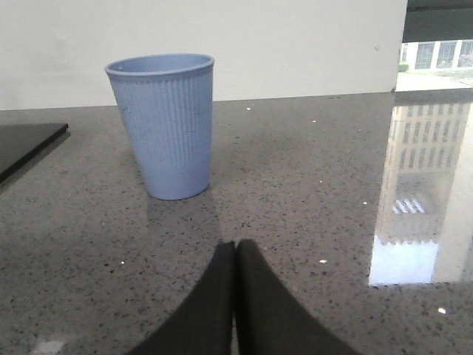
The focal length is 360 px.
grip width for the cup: 0.07 metres
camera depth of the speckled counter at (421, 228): 0.25 metres
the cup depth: 0.26 metres
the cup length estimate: 0.13 metres
